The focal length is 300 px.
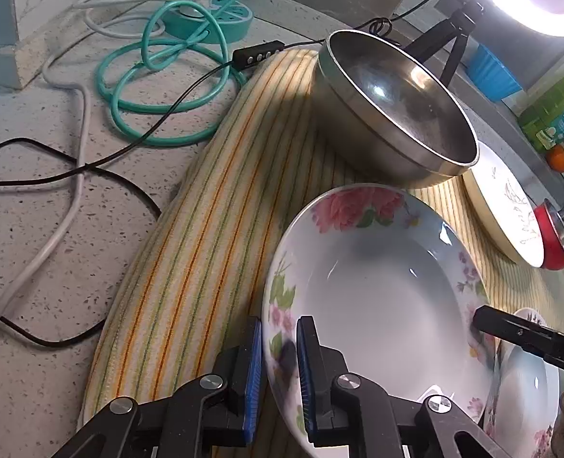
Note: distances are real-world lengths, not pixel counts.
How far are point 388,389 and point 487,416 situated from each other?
95mm

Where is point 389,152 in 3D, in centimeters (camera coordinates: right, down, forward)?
(6.4, -4.6, 16.4)

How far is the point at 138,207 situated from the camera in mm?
180

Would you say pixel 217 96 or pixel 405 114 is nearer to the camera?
pixel 405 114

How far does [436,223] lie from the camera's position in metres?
0.190

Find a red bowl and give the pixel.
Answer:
(552, 238)

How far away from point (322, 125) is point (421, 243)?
10.7 centimetres

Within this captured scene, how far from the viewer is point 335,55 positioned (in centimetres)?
19.8

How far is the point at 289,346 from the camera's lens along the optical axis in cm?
12.2

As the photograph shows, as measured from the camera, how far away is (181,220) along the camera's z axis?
0.500 feet

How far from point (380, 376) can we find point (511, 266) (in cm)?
24.4

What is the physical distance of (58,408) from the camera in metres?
0.107

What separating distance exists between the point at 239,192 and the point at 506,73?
1.605 feet

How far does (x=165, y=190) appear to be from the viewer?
193 mm

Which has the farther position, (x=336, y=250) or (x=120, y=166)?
(x=120, y=166)

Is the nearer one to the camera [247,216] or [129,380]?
[129,380]

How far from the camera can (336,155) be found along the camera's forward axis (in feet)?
0.725

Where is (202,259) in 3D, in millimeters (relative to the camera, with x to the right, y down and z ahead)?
(-41, 15, 149)
